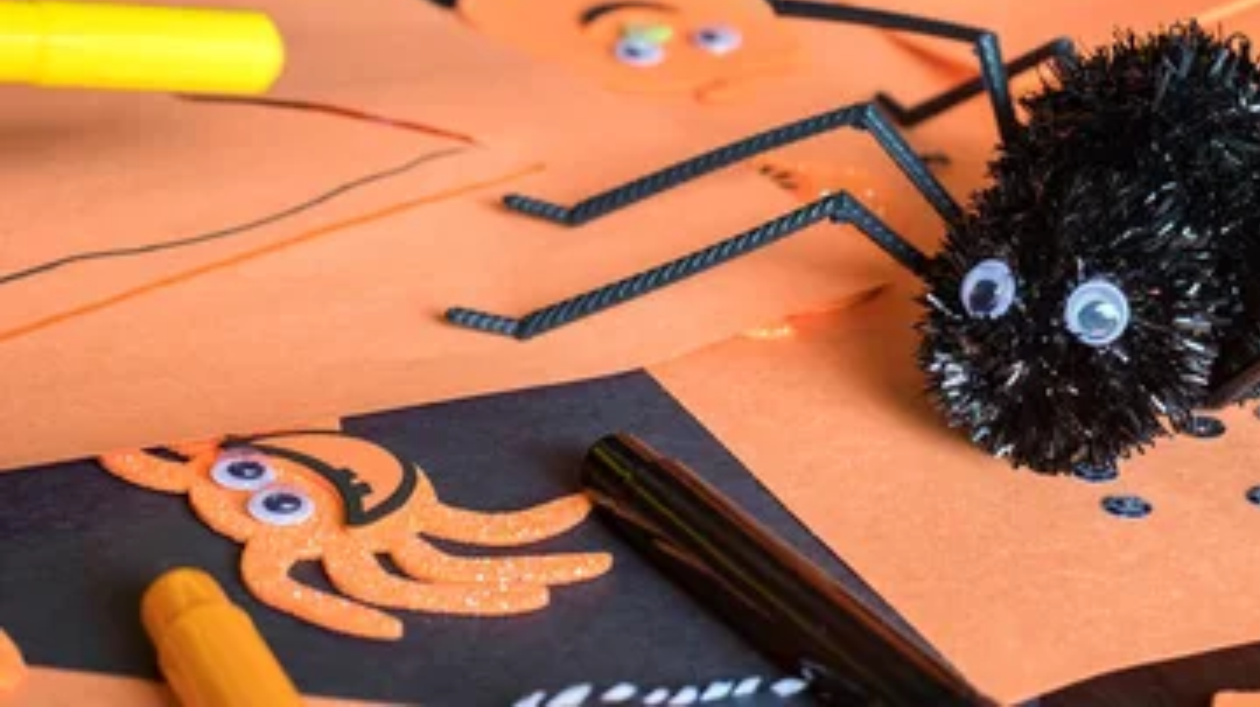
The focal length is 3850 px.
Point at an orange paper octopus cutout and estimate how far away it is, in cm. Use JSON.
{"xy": [358, 530], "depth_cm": 58.1}
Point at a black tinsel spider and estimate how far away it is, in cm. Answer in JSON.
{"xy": [1191, 264], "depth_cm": 60.1}
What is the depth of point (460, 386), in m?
0.619
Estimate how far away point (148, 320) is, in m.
0.624
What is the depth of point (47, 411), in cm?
59.6
